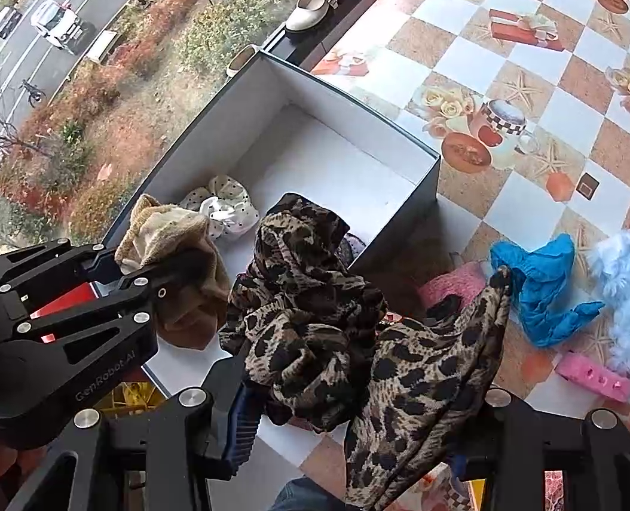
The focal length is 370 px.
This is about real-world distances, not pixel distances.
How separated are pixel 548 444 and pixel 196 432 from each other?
7.9 cm

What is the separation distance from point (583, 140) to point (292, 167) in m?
0.313

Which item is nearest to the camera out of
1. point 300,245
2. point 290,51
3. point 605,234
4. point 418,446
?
point 418,446

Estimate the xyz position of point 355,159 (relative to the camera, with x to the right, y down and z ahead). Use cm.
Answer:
(4.1, -9.7, 36.1)

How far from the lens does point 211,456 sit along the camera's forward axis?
6.9 cm

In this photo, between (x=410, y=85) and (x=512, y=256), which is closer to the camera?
(x=512, y=256)

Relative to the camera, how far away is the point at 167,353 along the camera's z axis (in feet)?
1.067

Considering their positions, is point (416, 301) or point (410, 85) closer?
point (416, 301)

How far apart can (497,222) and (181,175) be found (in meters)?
0.309

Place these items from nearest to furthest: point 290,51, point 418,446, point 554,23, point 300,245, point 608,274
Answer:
point 418,446
point 300,245
point 608,274
point 554,23
point 290,51

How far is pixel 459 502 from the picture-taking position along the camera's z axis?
27.2 centimetres

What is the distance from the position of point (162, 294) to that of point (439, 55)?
1.229 feet

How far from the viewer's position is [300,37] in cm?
85.2

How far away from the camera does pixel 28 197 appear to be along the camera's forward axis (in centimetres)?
184.6

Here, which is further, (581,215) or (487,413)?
(581,215)

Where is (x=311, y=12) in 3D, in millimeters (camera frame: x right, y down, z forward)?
(-22, -627, 805)

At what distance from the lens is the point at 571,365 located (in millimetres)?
243

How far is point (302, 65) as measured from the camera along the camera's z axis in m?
0.916

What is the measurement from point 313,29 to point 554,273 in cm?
87.6

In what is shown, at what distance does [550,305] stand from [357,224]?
200 mm

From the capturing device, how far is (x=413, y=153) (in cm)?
27.1

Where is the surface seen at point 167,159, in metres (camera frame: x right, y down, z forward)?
(-0.140, -0.087, 0.318)

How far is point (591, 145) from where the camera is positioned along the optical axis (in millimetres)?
290
